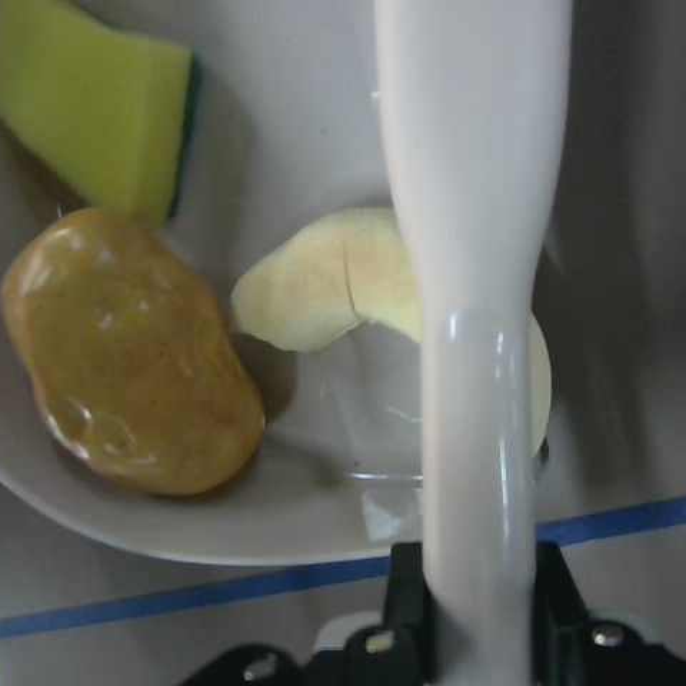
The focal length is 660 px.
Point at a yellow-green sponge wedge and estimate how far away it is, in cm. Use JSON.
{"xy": [90, 93], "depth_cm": 20.4}
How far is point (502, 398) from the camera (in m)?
0.129
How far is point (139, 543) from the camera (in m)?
0.206
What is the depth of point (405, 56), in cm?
13.2
